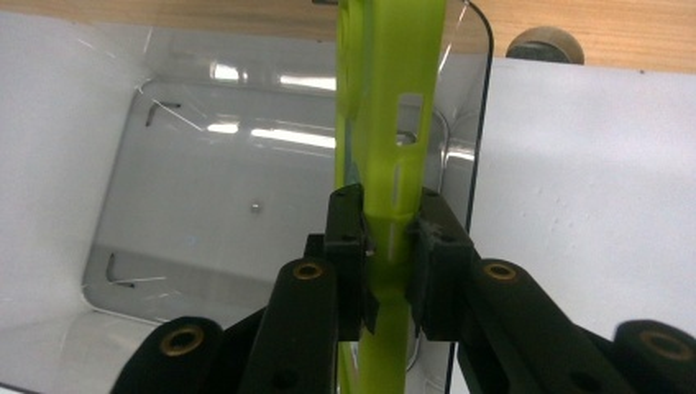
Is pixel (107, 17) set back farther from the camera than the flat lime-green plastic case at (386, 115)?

yes

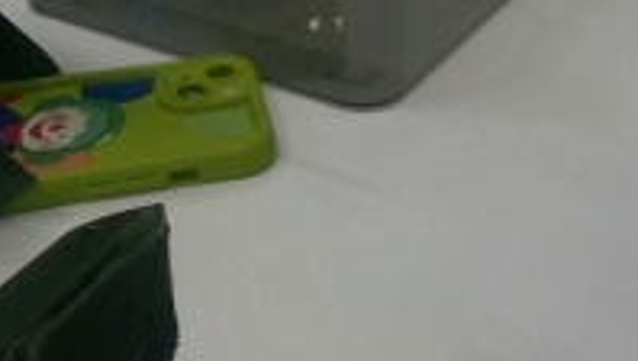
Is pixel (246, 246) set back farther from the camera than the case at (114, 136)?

no

